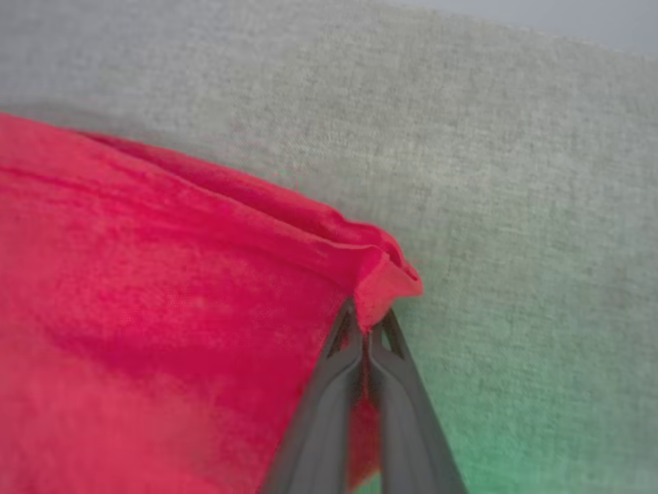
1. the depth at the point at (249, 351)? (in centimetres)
~11.0 cm.
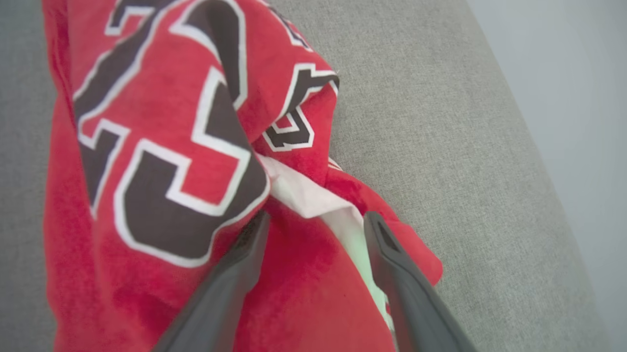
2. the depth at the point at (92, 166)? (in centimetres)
~6.6 cm.
